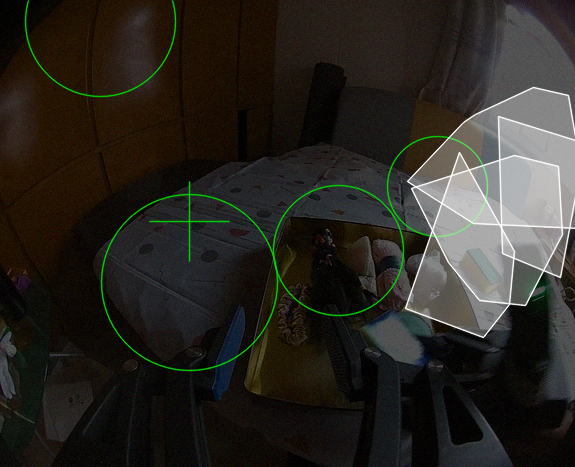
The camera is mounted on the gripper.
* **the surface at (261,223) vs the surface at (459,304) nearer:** surface at (459,304)
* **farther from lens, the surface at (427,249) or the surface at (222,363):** surface at (427,249)
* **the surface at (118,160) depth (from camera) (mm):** 551
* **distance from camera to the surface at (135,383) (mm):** 55
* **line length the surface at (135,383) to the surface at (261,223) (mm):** 382
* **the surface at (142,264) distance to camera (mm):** 325
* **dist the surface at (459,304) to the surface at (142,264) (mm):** 506
